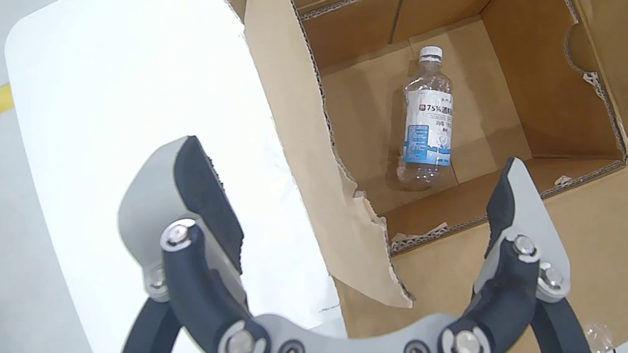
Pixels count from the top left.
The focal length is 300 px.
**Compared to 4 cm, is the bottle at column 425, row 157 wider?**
Yes.

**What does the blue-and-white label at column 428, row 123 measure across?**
~5.6 cm.

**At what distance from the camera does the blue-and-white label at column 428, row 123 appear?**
~35.8 cm.

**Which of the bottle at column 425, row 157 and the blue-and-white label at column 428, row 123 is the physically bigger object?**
The bottle.

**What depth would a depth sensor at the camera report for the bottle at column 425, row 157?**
~35.4 cm.

